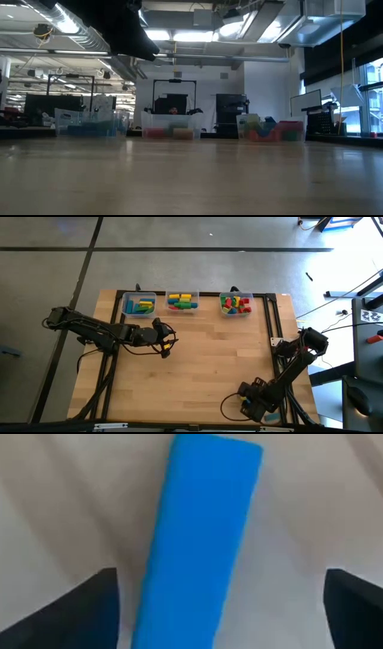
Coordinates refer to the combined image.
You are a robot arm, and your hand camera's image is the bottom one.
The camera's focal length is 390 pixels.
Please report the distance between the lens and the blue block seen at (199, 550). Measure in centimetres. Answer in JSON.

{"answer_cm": 10.3}

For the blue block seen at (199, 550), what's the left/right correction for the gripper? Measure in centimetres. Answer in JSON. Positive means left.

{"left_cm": 0.9}

